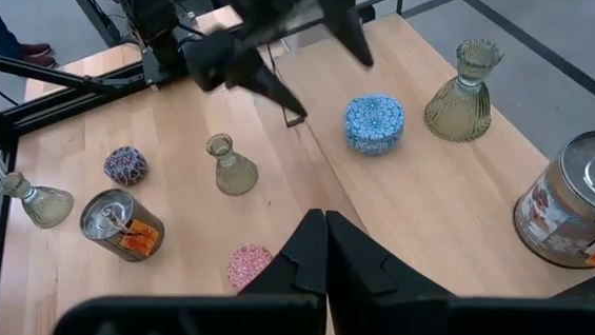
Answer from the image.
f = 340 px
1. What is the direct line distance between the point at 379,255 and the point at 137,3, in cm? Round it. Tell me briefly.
Around 66 cm.
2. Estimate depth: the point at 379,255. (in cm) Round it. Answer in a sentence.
I'd estimate 7 cm.
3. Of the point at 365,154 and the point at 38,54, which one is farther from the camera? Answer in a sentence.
I think the point at 38,54.
